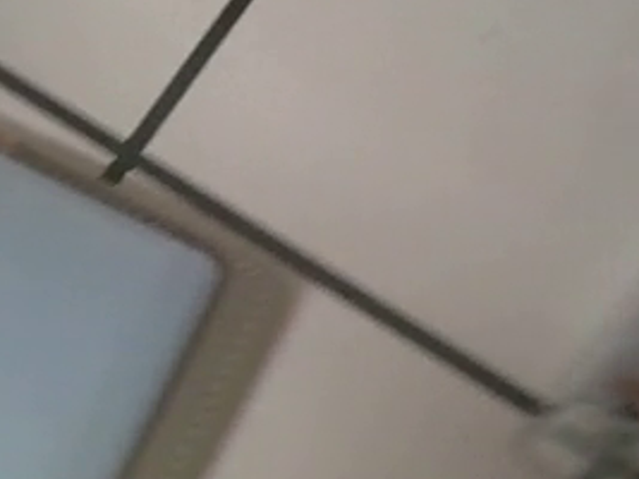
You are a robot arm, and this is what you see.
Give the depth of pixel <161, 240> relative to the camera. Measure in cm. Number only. 16
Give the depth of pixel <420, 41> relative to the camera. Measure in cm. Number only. 18
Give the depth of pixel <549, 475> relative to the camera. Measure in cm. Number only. 16
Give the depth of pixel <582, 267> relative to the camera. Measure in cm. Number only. 17
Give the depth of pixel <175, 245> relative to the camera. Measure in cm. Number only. 16
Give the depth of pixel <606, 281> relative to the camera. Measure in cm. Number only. 17
